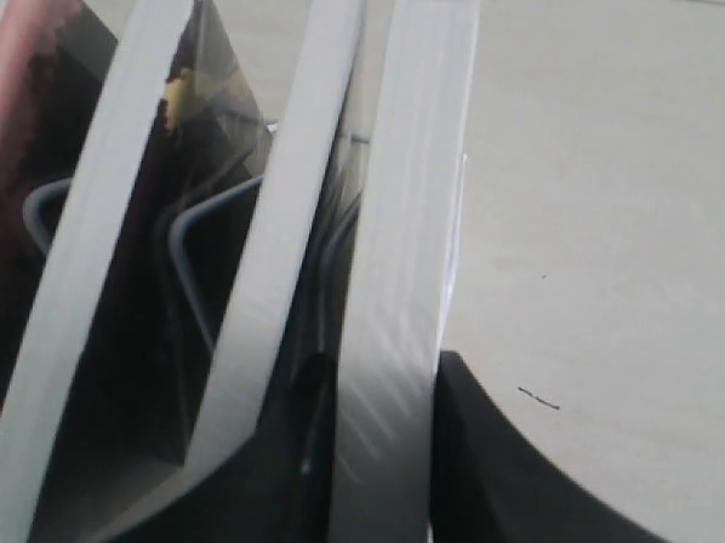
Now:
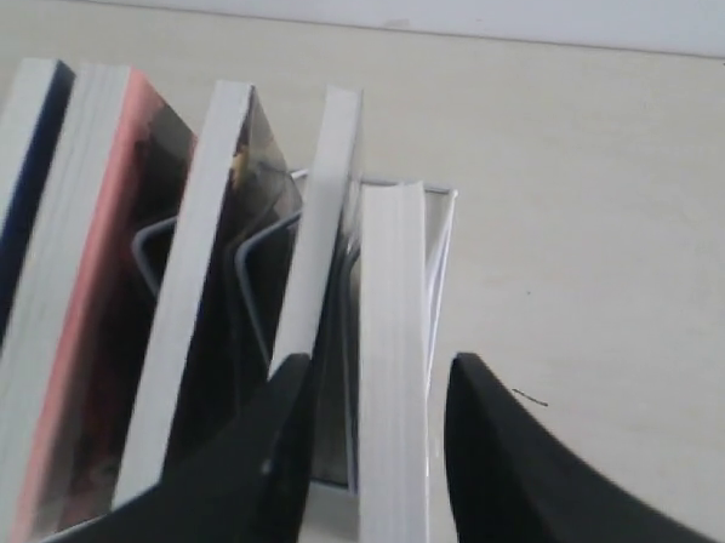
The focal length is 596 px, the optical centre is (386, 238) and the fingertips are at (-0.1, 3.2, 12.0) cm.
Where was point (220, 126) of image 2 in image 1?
[149, 35]
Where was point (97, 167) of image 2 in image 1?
out of view
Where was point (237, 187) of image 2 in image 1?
[172, 128]
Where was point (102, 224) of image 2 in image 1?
out of view
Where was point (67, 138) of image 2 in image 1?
out of view
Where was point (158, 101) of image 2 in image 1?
out of view
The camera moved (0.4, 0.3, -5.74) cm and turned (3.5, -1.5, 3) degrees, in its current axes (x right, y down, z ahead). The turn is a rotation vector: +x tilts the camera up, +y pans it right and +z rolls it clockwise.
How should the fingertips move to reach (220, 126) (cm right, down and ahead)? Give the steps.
Same point in image 1: (149, 35)
Lens distortion: small
With the camera's turn undone = (149, 35) rotated by (-3.5, 1.5, -3) degrees = (162, 88)
Shift in x = 162 - 220 = -58 px
Pixels from centre = 162 - 386 = -224 px
Depth = (focal length × move right - pixels from centre × move ahead) / shift = (596 × 0.4 - (-224) × (-5.74)) / (-58) = (238.4 - 1285.76) / (-58) = -1047.36 / (-58) = 18.1 cm
Right of the camera = (x - centre x) × depth / focal length = (220 - 386) × 18.1 / 596 = -5.0 cm
Down from the camera = (y - centre y) × depth / focal length = (126 - 238) × 18.1 / 596 = -3.4 cm
From the fingertips = (right, down, depth) - fingertips = (-5.0, -3.4, 18.1) - (-0.1, 3.2, 12.0) = (-4.9, -6.6, 6.1) cm
Is that point where the fingertips would close? no
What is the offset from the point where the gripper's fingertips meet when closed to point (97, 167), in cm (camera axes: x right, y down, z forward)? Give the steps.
Same point in image 1: out of view, so can't triangulate
Depth ≈ 18.4 cm
Right of the camera ≈ -8.8 cm
Down from the camera ≈ -2.1 cm
From the fingertips = (right, down, depth) - fingertips = (-8.8, -2.1, 18.4) - (-0.1, 3.2, 12.0) = (-8.7, -5.3, 6.4) cm
Is that point where the fingertips would close? no
